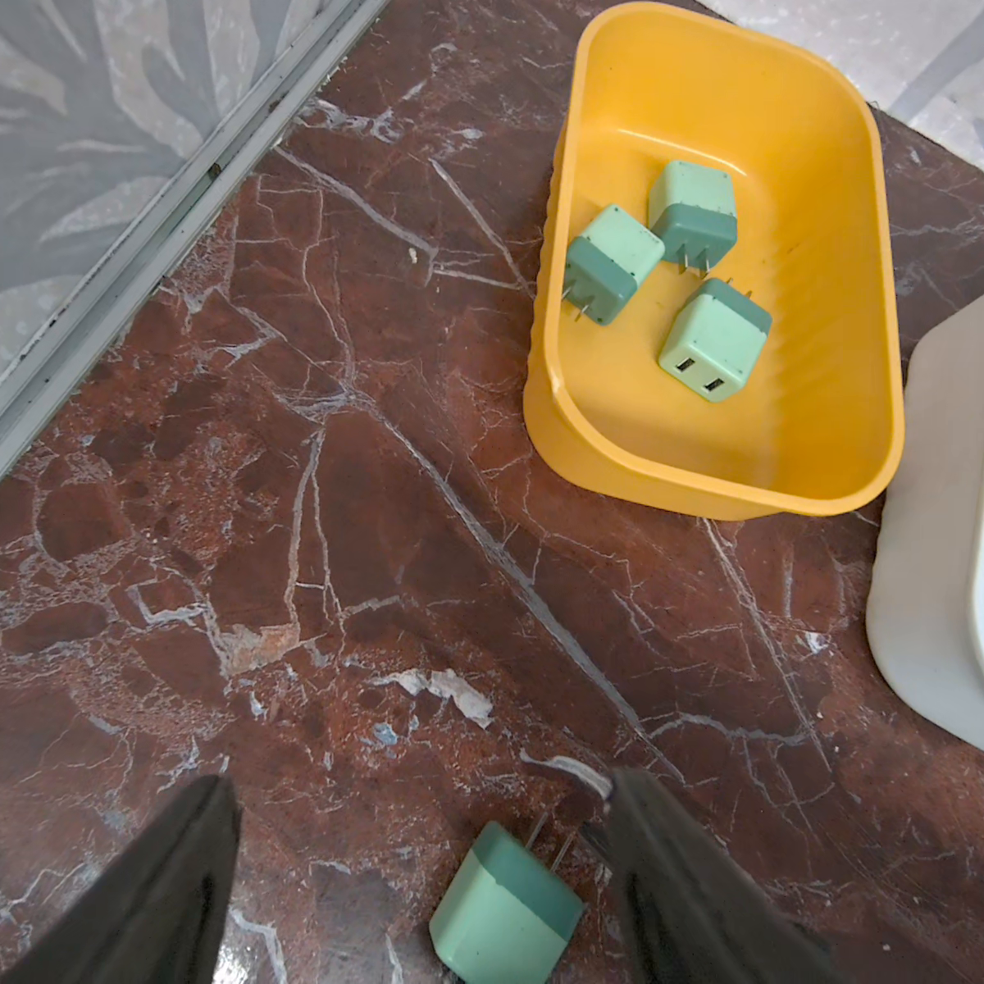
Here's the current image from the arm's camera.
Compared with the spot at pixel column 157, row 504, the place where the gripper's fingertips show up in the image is lower.
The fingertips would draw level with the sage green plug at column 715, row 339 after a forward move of 21.9 cm.
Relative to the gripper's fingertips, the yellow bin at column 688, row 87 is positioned 15.3 cm to the right, 13.7 cm up and 31.3 cm forward.
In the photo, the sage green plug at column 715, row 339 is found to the right of the gripper.
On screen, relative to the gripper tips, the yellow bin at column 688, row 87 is higher.
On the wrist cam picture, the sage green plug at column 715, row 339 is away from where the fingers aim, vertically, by 2.5 cm up.
